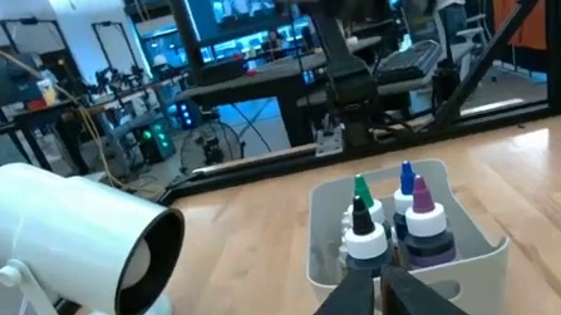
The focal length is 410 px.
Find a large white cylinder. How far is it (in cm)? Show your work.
Position in the image: (39, 218)
Opposite edges: (47, 287), (90, 180)
Apparent size = sqrt((90 - 47)^2 + (287 - 180)^2) = 115 px
True size ≈ 9.8 cm
Distance = focal length * true size / apparent size = 410 * 9.8 / 115 = 34.9 cm
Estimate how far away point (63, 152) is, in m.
3.946
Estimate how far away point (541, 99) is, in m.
0.769
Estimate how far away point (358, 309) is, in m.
0.079
